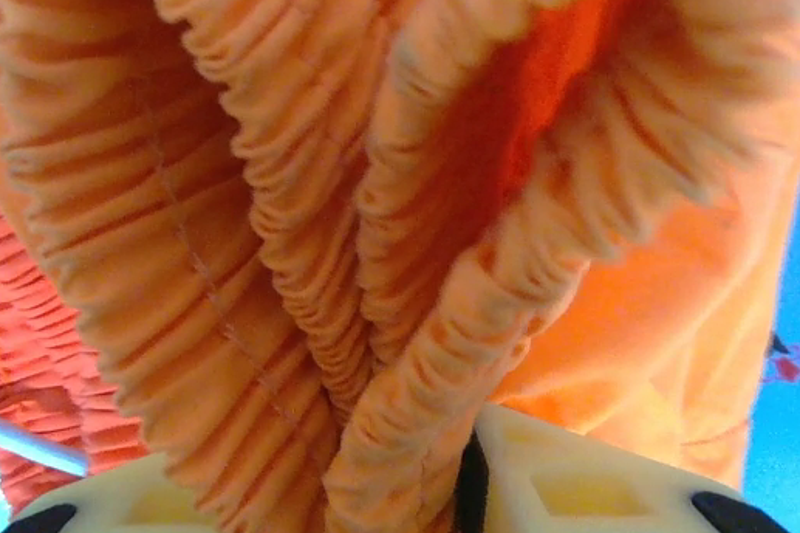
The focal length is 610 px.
In the wrist view, the vertical jog that puts the tool tip in line with the orange shorts at (338, 214) is 4.2 cm up.
To be in line with the orange shorts at (338, 214), the fingertips should slide 0.5 cm to the left.
